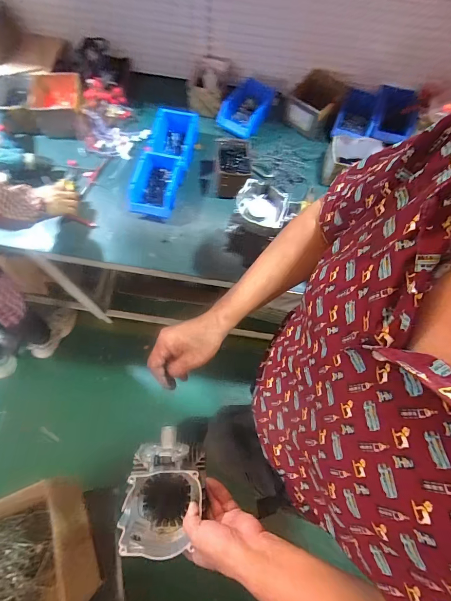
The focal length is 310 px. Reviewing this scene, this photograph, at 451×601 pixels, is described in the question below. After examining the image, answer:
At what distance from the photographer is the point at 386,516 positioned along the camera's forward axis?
21.7cm

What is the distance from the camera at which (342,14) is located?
861 millimetres

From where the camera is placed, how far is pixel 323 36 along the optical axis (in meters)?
0.928

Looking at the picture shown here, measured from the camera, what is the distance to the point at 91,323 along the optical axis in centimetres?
148.1

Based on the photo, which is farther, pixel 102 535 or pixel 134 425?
pixel 134 425

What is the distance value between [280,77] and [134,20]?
52.4 cm

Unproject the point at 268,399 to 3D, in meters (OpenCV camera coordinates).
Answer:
(0.057, 0.132, 0.417)

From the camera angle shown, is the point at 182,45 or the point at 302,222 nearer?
the point at 302,222

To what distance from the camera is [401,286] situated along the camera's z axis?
0.733 feet

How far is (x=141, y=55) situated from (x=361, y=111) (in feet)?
2.538

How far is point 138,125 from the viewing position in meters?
1.109

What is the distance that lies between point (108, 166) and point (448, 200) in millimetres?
1004

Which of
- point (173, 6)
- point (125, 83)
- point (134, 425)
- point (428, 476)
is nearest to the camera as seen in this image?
point (428, 476)

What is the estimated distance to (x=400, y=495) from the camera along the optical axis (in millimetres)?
206

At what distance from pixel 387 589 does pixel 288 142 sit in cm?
108.9

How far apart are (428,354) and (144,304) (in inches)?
50.35

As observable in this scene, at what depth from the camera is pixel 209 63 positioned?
3.405 feet

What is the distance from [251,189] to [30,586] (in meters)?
1.116

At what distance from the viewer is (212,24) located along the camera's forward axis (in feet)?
3.156

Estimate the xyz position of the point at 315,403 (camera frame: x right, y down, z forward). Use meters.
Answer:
(0.088, 0.100, 0.302)

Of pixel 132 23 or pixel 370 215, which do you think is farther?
pixel 132 23

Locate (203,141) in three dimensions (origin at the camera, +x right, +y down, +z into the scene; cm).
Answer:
(-7.4, -53.1, 104.1)

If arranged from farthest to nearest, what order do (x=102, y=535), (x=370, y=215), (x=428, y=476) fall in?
(x=102, y=535)
(x=370, y=215)
(x=428, y=476)
